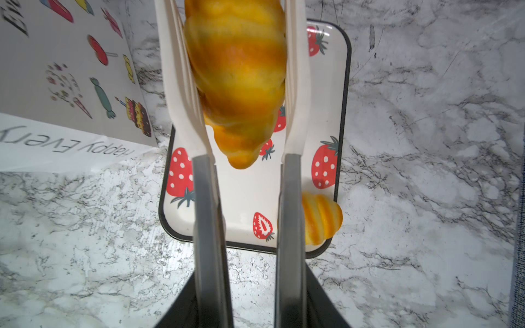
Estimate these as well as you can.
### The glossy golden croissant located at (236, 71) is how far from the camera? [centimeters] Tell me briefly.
Roughly 9.3cm.

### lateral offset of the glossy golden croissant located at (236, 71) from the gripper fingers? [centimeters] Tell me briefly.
Roughly 0.8cm left.

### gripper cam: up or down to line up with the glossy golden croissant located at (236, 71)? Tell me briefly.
I'd say up.

